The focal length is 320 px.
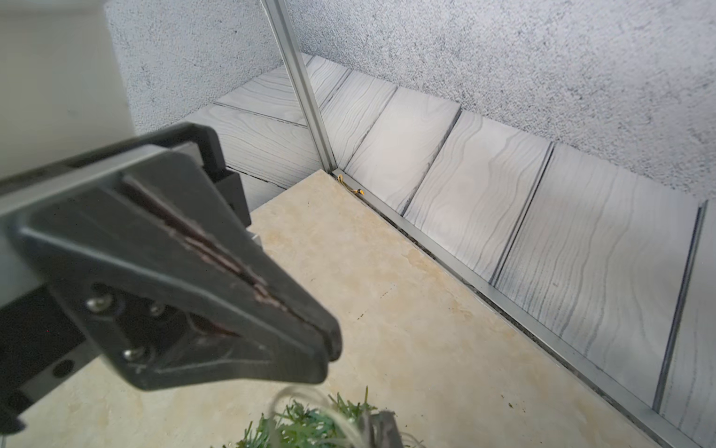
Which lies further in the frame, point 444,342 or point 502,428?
point 444,342

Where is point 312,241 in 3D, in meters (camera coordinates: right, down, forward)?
(-0.090, 0.035, 0.644)

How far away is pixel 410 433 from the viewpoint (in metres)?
0.38

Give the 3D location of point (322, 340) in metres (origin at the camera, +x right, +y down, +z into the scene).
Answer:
(-0.008, 0.026, 0.075)

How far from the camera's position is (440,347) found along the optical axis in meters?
0.44

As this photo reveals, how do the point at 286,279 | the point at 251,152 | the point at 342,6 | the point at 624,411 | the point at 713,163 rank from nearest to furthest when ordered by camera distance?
the point at 286,279 < the point at 713,163 < the point at 624,411 < the point at 342,6 < the point at 251,152

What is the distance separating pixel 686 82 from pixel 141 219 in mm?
322

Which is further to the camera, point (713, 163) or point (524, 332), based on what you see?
point (524, 332)

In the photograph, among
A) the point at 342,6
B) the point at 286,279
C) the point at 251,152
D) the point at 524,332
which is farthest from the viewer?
the point at 251,152

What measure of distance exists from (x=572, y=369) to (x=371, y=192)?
47.1 centimetres

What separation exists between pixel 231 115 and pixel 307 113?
158 mm

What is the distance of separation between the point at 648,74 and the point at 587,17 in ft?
0.20

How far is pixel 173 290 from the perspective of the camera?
0.239 ft

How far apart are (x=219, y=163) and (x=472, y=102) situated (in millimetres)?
341

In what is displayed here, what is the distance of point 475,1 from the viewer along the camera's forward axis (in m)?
0.31

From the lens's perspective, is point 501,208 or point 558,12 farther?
point 501,208

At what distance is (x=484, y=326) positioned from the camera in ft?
1.44

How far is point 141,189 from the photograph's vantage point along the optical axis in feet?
0.28

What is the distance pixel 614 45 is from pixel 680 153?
9.3 centimetres

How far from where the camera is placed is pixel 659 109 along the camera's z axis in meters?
0.23

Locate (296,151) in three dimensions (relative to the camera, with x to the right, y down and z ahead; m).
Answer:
(-0.143, -0.157, 0.768)

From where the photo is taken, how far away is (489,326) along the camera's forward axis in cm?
43.8

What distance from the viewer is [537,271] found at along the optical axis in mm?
392
